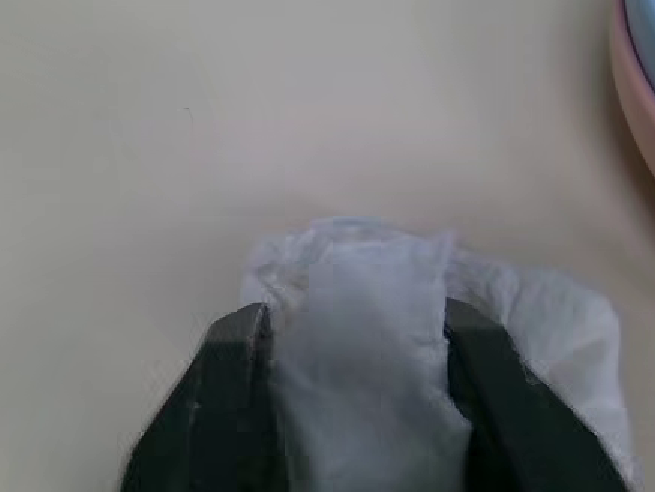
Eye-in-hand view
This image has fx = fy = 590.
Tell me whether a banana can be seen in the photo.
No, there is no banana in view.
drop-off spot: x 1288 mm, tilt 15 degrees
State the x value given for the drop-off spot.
1288 mm
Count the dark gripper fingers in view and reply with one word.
Two
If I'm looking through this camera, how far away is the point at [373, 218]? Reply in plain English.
Relative to the camera, the point at [373, 218] sits at a depth of 13.1 cm.
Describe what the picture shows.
Two dark gripper fingers hold a crumpled, thin white material above a plain pale surface, with part of a rounded pink and blue object at the upper right edge.
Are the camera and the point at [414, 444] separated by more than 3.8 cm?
Yes.
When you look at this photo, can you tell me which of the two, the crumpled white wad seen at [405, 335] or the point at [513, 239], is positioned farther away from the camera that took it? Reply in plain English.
Between the crumpled white wad seen at [405, 335] and the point at [513, 239], the one lying at greater depth is the point at [513, 239].
